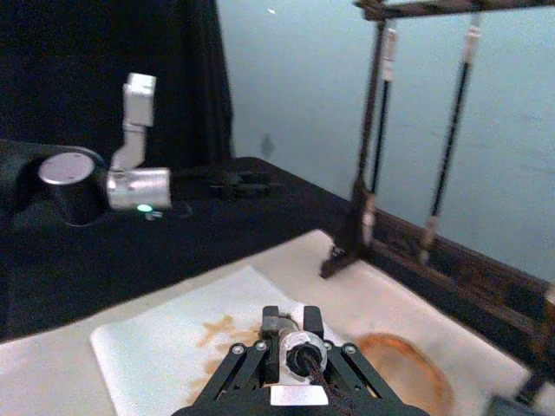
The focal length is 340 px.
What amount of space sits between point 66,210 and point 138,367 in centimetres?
21.3

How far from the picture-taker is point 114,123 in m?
0.931

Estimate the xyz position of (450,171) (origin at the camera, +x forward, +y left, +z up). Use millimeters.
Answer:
(522, -269, 57)

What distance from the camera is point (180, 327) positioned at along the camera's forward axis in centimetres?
41.6

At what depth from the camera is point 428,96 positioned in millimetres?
518

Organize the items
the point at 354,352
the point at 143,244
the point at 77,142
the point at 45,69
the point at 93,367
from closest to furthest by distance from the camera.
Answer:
1. the point at 354,352
2. the point at 93,367
3. the point at 143,244
4. the point at 45,69
5. the point at 77,142

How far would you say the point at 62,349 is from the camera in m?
0.390

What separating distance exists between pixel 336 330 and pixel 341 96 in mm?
455

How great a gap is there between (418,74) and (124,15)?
74.6cm

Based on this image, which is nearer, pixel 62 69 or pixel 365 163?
pixel 365 163

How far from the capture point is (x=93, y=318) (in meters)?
0.435

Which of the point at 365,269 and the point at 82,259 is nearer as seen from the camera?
the point at 365,269

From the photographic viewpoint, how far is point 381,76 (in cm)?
38.1

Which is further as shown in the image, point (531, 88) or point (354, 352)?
point (531, 88)

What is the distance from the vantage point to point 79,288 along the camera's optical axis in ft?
1.608

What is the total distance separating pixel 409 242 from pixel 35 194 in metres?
0.489

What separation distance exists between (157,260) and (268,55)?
0.564 m

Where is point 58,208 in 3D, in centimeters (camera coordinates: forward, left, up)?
(43.0, 27.6, 0.0)

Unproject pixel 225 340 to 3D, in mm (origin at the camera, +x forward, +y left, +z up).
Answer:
(393, 57, -153)

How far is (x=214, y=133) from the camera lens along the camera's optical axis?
3.533 feet

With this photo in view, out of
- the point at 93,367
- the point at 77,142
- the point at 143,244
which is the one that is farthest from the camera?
the point at 77,142

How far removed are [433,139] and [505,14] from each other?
0.590 ft

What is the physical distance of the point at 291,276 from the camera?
19.80 inches
